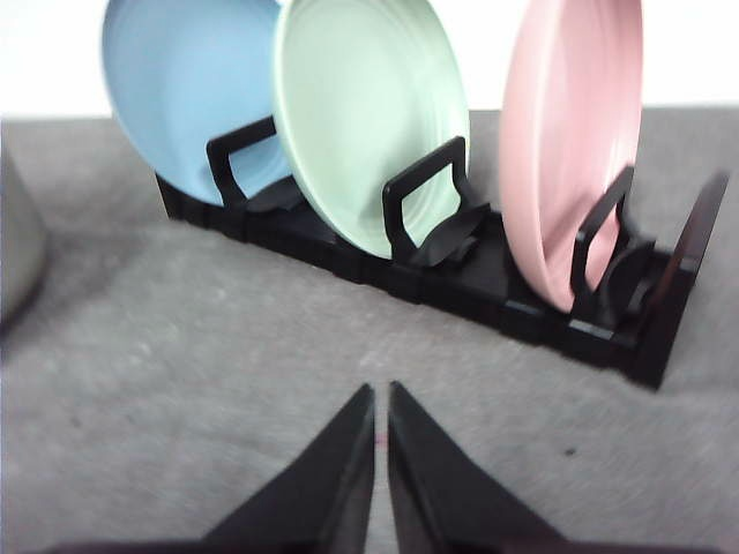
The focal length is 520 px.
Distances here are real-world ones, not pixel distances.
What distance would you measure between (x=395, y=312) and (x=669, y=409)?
0.526 feet

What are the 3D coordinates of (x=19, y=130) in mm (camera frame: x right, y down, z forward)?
(-476, -191, 691)

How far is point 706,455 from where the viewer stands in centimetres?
23.9

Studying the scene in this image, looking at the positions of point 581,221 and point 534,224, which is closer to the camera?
point 534,224

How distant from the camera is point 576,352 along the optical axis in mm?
291

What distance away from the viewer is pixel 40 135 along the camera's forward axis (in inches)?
26.49

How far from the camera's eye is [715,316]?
32.0 centimetres

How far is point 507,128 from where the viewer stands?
230mm

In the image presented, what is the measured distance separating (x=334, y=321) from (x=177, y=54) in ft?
0.849

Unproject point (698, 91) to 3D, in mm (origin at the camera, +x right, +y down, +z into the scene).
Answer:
(386, -223, 635)

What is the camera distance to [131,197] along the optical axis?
50.2cm

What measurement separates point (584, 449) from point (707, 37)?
0.574 m

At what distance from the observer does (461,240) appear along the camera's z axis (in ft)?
1.231

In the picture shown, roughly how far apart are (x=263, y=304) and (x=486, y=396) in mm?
161

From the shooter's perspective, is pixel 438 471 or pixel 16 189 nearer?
pixel 438 471

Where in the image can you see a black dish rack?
(462,278)

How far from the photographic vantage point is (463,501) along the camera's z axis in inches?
2.73

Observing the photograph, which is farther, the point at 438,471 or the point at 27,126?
the point at 27,126
